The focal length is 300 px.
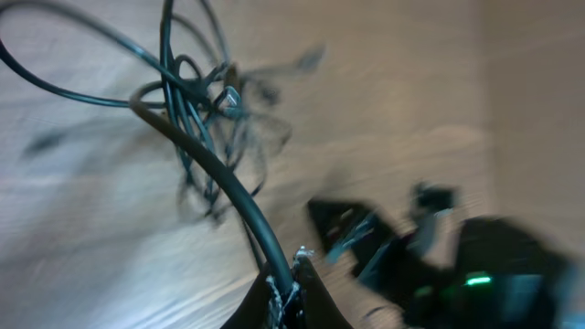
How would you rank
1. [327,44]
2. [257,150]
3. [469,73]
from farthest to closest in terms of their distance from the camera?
[469,73] > [327,44] > [257,150]

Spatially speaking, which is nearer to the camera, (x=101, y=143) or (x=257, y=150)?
(x=101, y=143)

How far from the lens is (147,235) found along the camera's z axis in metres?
0.336

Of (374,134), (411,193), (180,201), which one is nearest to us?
(180,201)

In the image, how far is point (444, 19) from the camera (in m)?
0.672

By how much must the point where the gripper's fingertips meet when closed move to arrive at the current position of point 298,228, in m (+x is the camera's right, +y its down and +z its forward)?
(0.008, 0.060, 0.349)

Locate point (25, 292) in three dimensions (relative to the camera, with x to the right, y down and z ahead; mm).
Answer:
(-253, 121, 278)

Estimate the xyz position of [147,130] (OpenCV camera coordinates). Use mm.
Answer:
(-167, -40, 339)

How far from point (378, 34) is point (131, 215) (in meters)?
0.506

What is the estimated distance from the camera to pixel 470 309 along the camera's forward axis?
0.665ft

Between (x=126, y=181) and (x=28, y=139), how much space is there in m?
0.093

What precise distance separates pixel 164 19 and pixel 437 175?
1.904 ft

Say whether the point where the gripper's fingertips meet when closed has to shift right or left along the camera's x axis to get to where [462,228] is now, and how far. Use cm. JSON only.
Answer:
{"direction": "right", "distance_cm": 12.4}

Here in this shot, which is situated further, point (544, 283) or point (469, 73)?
point (469, 73)

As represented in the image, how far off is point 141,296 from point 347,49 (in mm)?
471

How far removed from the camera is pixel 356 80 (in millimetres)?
518

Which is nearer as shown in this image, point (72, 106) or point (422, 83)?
point (72, 106)

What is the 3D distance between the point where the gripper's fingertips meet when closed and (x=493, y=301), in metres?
0.168

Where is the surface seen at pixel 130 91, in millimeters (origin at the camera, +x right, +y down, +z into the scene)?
(-183, -82, 331)

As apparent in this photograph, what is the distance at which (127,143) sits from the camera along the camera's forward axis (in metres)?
0.328

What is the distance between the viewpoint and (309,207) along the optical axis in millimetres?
336

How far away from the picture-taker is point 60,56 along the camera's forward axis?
0.298 meters

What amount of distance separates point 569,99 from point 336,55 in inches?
21.00

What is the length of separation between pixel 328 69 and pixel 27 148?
0.398 m

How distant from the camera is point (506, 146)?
0.734 m

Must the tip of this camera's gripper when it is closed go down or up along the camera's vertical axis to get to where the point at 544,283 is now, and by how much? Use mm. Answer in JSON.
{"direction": "down", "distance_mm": 36}

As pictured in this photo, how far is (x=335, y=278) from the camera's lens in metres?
0.480
